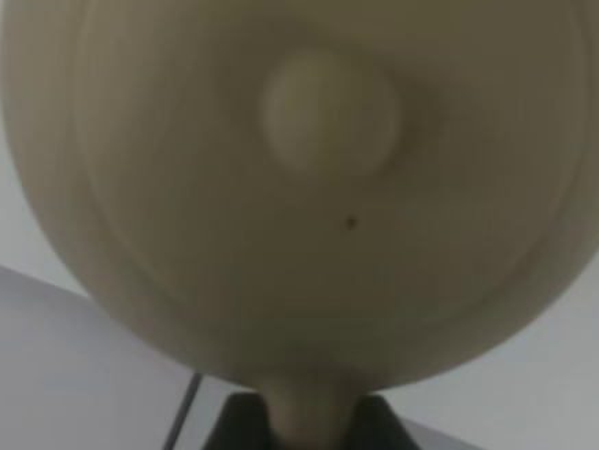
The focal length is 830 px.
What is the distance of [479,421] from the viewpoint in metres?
0.333

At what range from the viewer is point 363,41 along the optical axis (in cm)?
10.4

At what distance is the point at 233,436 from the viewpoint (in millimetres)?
104

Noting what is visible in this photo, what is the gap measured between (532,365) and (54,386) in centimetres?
19.1

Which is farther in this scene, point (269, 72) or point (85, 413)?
point (85, 413)

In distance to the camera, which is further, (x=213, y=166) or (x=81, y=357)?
(x=81, y=357)

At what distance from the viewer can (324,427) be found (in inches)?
4.31

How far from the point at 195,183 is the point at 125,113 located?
1.3 centimetres

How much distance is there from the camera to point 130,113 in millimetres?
107

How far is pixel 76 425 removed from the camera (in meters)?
0.352

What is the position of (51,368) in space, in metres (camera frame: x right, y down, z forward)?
(-0.102, 0.059, 0.344)

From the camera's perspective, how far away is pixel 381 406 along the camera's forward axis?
0.374 feet

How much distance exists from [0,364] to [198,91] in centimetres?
27.3

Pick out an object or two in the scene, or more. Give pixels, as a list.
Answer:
- teapot (328, 126)

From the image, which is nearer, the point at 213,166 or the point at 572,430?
the point at 213,166

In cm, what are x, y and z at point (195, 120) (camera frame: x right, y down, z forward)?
(-1.3, -1.4, 10.7)

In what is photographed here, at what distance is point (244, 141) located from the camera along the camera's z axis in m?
0.108

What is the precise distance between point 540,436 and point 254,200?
10.04 inches
